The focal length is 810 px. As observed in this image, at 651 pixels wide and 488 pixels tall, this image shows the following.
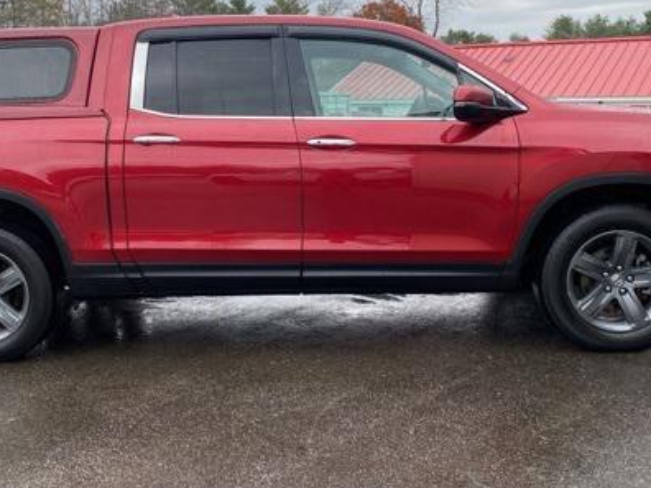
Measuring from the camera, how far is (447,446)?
11.6 feet

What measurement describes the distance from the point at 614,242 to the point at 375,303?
192cm

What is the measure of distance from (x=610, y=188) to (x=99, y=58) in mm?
2968

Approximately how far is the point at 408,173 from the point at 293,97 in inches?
29.9

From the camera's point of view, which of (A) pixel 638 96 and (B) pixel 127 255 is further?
(A) pixel 638 96

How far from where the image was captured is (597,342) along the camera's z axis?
4.67 m

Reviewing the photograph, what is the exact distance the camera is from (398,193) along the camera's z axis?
443cm

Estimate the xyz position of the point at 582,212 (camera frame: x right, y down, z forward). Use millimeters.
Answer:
(1458, -181, 4687)

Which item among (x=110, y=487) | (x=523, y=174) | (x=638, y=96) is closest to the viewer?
(x=110, y=487)

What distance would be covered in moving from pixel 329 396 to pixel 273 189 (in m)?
1.14

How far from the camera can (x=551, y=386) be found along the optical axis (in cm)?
423

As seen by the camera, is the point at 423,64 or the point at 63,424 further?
the point at 423,64

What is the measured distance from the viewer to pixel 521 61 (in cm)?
3071

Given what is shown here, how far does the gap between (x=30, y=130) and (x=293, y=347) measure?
199cm

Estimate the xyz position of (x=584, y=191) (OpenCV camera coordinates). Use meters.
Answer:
(1.44, -0.30, 4.59)

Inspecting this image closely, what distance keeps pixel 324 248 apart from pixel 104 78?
1.56m

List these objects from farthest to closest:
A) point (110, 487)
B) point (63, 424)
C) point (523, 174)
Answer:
point (523, 174), point (63, 424), point (110, 487)

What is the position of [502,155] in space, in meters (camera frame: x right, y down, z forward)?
(0.96, -0.48, 4.44)

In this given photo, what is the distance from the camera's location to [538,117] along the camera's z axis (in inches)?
177

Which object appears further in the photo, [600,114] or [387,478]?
[600,114]

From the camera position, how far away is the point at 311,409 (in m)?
3.93

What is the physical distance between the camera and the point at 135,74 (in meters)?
4.47

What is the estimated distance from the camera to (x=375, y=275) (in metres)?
4.54
